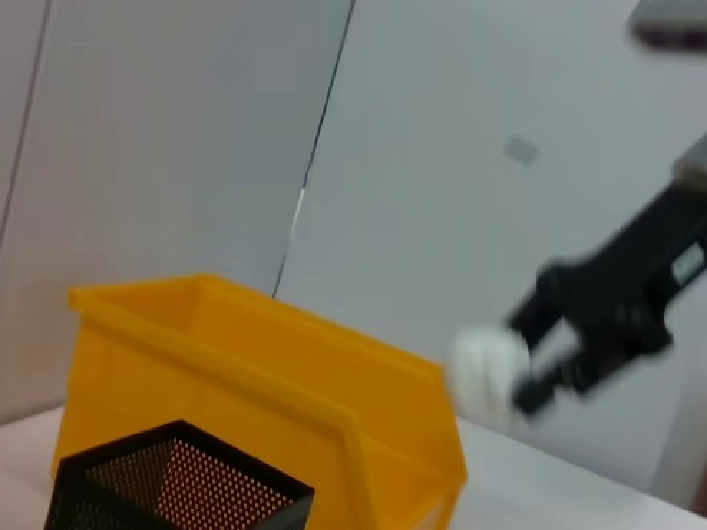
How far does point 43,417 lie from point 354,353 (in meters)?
0.22

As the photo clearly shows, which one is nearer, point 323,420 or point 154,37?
point 323,420

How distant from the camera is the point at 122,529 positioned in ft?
0.98

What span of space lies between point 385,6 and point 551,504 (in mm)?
456

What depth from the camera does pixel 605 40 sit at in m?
0.74

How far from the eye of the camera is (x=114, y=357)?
1.527 ft

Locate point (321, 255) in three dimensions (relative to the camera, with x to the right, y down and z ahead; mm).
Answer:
(-31, -9, 858)

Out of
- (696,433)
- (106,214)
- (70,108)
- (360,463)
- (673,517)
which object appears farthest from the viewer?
(696,433)

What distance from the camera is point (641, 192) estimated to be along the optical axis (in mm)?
752

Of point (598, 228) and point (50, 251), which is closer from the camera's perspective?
point (50, 251)

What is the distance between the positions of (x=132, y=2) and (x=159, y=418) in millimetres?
258

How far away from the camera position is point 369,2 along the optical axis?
2.644ft

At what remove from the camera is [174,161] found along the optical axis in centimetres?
63.6

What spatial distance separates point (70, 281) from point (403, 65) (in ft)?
1.25

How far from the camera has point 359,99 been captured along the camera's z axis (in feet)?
2.70

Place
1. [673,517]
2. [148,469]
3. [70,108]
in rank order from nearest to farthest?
1. [148,469]
2. [70,108]
3. [673,517]

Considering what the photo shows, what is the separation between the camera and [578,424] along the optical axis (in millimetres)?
799

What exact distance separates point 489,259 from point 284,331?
0.987 feet

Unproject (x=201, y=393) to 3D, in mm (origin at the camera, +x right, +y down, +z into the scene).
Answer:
(-77, 66, 445)

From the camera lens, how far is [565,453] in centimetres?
80.6

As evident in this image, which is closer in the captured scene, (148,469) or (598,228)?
(148,469)

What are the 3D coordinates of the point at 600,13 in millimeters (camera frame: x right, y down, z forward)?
(207, -212, 742)

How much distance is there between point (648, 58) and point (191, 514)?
21.86 inches
